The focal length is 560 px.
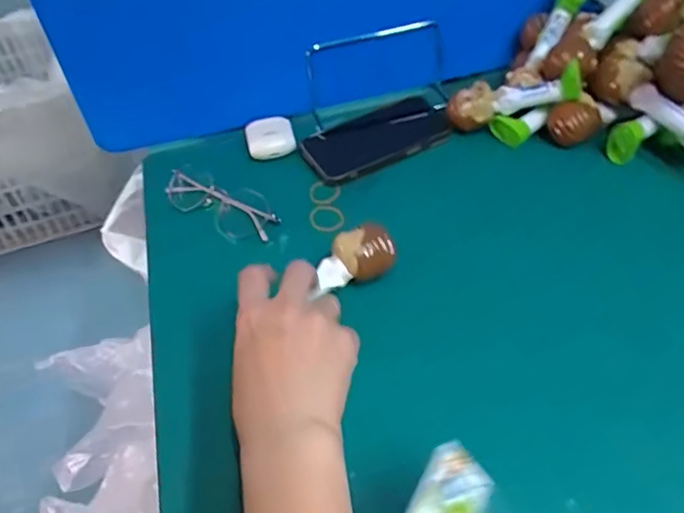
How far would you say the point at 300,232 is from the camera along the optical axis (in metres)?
0.499

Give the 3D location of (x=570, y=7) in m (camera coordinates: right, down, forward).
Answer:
(0.226, -0.247, 0.555)

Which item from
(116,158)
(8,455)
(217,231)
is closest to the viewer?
(217,231)

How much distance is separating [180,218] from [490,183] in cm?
30.1

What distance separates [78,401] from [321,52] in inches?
39.86

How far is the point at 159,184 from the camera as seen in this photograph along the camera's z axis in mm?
561

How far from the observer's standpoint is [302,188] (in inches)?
21.26

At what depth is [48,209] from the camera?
1616 millimetres

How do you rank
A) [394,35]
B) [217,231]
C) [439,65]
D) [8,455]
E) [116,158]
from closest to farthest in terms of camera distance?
[217,231]
[394,35]
[439,65]
[8,455]
[116,158]

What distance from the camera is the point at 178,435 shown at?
37.4 centimetres

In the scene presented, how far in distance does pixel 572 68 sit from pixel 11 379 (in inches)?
51.26

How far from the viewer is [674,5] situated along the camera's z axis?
512mm

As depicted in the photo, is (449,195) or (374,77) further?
(374,77)

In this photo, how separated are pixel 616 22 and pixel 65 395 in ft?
4.098

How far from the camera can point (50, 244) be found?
5.586ft

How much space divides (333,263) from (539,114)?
276 mm

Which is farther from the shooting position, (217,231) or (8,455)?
(8,455)

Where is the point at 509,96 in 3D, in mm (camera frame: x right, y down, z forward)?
(162, -155, 543)

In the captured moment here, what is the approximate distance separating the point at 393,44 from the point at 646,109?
27.0 cm

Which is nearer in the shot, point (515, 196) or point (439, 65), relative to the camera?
point (515, 196)

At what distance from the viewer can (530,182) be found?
549 millimetres

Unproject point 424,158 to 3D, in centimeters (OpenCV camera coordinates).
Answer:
(8.1, -9.6, 55.2)

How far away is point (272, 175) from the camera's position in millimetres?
563
